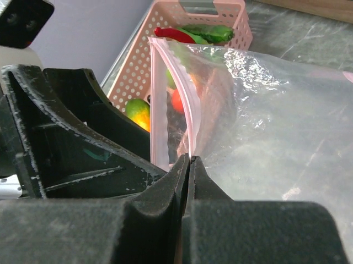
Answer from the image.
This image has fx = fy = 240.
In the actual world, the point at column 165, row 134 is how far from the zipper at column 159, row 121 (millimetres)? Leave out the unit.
13
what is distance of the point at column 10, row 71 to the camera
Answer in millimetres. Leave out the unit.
142
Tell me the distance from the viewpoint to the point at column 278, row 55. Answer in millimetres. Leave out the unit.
399
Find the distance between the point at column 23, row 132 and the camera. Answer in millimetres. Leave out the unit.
148
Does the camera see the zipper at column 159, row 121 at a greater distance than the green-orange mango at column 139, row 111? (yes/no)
No.
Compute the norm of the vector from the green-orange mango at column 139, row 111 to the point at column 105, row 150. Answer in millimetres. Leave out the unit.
297
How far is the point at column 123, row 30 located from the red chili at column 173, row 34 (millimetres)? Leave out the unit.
386
